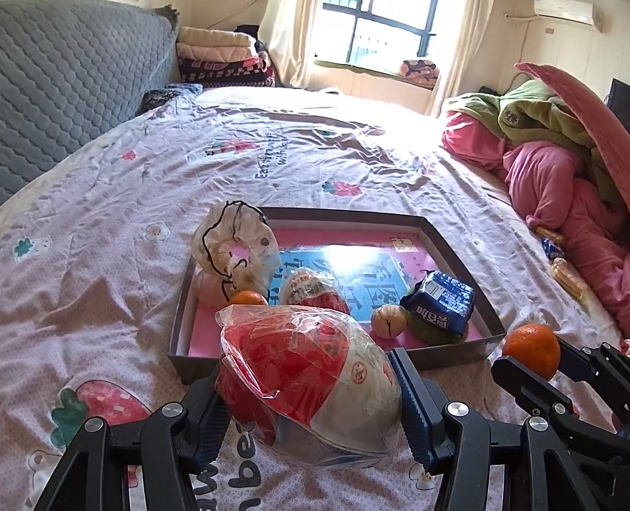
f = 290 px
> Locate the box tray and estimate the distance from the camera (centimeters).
<346, 234>, 39.1 cm
